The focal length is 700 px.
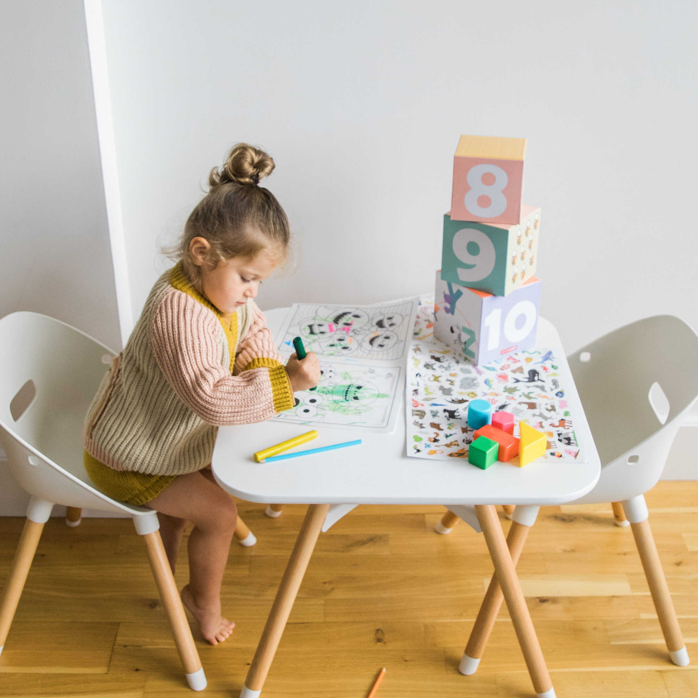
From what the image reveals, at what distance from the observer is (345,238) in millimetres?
1644

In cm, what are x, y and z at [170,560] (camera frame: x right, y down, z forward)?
(-39, 47, 154)

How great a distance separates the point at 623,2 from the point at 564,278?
607mm

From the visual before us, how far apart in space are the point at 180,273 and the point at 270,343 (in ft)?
0.79

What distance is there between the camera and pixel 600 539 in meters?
1.73

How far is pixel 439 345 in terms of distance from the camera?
1.39m

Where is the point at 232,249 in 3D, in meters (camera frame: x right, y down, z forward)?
(-0.19, -0.16, 1.12)

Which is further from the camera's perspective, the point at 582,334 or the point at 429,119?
the point at 582,334

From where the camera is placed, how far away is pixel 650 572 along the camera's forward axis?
54.6 inches

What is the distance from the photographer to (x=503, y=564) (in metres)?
1.23

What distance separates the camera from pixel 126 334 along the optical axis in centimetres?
167

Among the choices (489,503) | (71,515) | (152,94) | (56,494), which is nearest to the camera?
(489,503)

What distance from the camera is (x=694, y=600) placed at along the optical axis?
5.15 feet

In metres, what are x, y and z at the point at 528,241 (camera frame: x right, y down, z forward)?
(0.34, -0.20, 1.32)

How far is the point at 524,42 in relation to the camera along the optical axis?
146cm

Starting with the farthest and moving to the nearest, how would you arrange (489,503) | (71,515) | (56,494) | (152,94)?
(71,515)
(152,94)
(56,494)
(489,503)

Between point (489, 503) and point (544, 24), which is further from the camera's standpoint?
point (544, 24)

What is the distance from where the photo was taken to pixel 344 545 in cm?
172

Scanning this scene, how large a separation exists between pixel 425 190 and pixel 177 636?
3.52 feet

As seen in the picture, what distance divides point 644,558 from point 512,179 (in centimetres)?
79

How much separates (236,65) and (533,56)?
62 centimetres

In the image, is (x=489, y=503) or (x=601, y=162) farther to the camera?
(x=601, y=162)

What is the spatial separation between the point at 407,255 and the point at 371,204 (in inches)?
6.0
